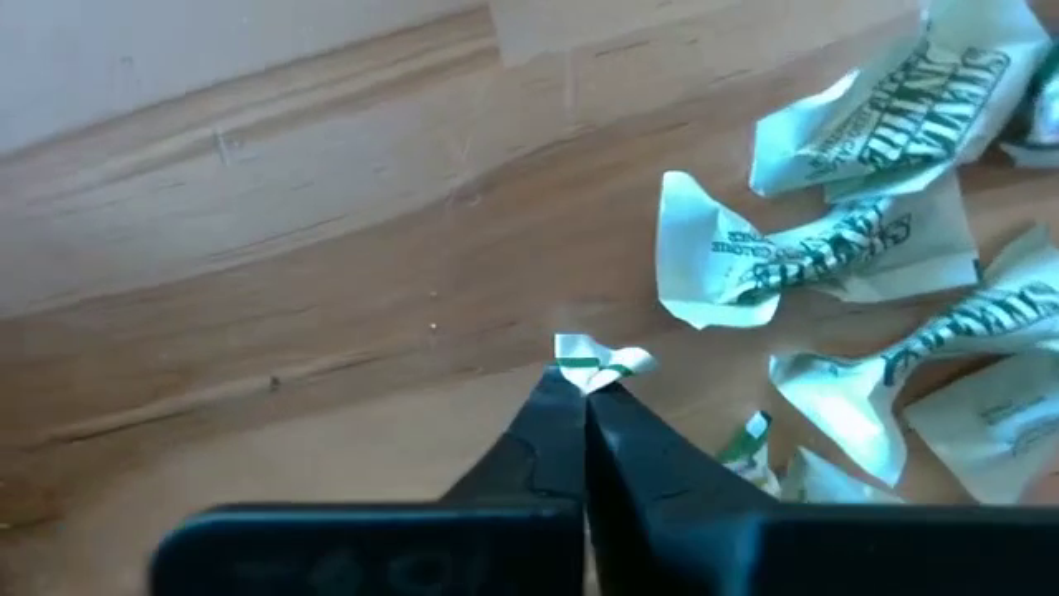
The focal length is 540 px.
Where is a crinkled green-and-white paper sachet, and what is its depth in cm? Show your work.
Pixel: (887, 249)
Edge pixels: (656, 250), (977, 252)
Span in pixels = √((977 - 656)² + (252 - 250)²) = 321 px
Physical span ≈ 5.9 cm
Distance = focal length · physical span / span in pixels = 540 · 5.9 / 321 = 9.9 cm
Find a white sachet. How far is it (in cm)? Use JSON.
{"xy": [987, 421], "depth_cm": 10.7}
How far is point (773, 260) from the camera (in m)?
0.095
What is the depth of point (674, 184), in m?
0.096
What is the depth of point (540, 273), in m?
0.104
